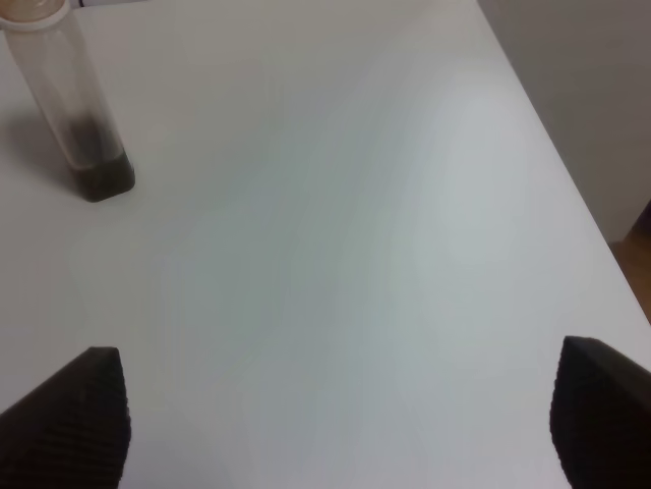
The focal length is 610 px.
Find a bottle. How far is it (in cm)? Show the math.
Location: (46, 43)
Endpoints: (39, 105), (98, 82)
Span in the image = sqrt((98 - 39)^2 + (105 - 82)^2) = 63 px
Real span: about 3.9 cm
Distance from the camera = focal length * real span / span in the image = 610 * 3.9 / 63 = 37.8 cm
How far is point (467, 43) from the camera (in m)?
0.575
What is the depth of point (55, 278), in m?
0.408
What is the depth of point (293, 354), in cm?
37.3
